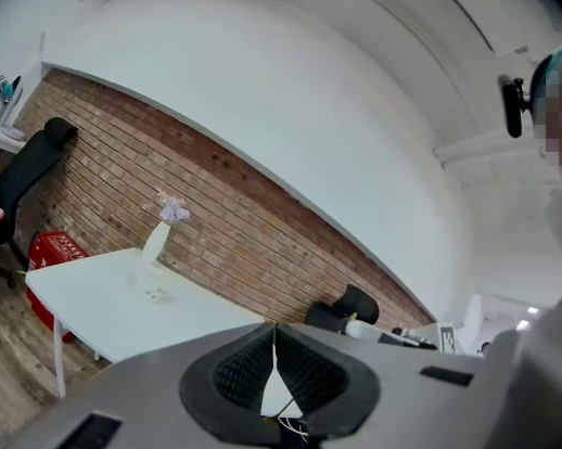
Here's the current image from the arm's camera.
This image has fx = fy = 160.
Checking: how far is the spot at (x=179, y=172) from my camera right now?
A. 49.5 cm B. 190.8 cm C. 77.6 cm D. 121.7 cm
C
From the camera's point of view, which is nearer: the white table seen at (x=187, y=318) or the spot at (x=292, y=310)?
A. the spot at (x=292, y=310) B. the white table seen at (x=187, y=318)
B
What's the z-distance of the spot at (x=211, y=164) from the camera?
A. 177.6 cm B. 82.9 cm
B
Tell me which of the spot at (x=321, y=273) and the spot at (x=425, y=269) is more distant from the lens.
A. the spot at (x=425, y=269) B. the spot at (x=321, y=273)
A
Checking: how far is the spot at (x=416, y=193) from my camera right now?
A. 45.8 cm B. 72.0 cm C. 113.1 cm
C
